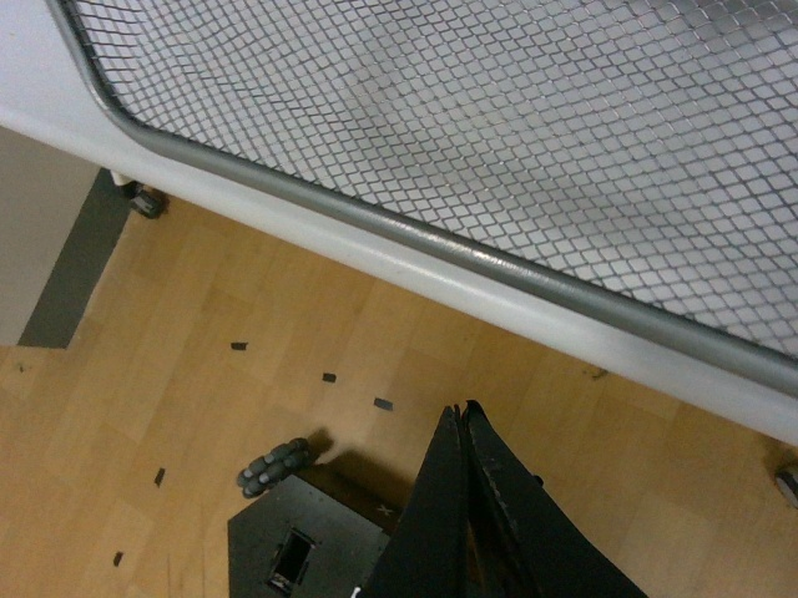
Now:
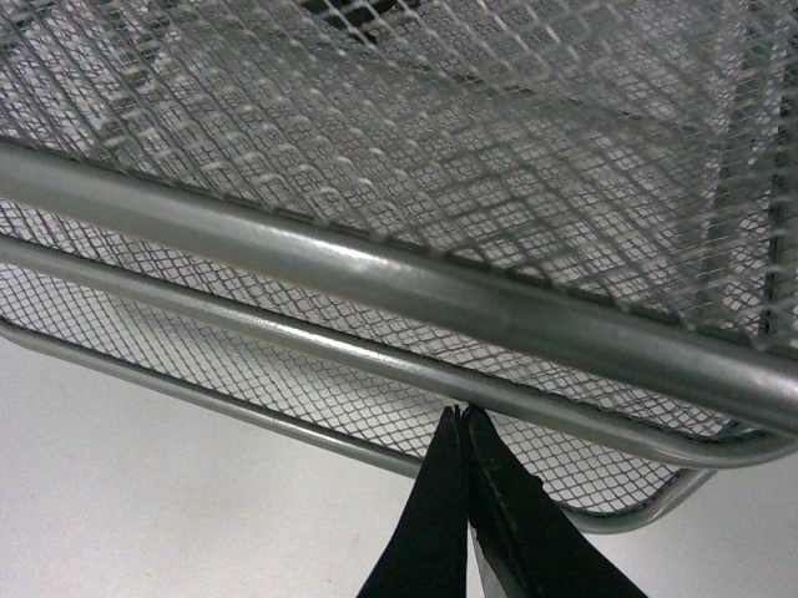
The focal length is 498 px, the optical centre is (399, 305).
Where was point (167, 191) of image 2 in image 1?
moved
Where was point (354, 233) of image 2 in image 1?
moved
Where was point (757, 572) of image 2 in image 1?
out of view
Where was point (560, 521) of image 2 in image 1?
on the gripper
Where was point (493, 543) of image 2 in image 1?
on the gripper
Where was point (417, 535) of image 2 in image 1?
on the gripper
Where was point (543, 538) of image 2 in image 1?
on the gripper
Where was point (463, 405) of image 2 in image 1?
on the gripper
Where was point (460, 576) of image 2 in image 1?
on the gripper
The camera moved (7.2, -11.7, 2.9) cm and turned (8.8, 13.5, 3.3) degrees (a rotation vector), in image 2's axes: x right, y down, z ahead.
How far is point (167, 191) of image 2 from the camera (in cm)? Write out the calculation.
Same point in image 1: it moved, so can't triangulate
Depth ~ 8.3 cm
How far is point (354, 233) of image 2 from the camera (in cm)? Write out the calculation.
Same point in image 1: it moved, so can't triangulate
Depth ~ 8.1 cm
